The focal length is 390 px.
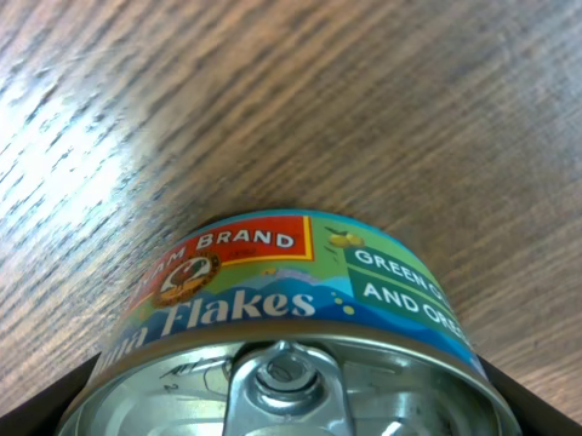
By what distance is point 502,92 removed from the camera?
2.68 inches

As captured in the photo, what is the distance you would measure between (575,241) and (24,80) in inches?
4.40

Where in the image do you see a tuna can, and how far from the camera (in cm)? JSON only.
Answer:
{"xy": [283, 315], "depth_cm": 5.5}

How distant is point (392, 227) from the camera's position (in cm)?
8.1

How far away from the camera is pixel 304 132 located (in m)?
0.07

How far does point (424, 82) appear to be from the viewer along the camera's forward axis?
0.07m

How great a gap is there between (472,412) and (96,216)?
0.261ft

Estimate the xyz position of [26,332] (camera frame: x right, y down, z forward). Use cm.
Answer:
(-6.5, 2.8, 9.6)

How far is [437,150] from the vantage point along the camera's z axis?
7.3 cm

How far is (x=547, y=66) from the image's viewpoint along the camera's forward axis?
2.60 inches

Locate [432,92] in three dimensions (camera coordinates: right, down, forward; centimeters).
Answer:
(2.5, -2.2, 6.8)

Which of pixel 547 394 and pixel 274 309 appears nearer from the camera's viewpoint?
pixel 274 309

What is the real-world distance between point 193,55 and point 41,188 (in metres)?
0.04

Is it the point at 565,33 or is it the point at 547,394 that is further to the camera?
the point at 547,394

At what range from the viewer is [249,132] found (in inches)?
2.81

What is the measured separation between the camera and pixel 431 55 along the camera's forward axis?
2.58 inches

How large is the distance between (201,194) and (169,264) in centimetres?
1.5

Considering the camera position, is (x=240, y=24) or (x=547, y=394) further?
(x=547, y=394)
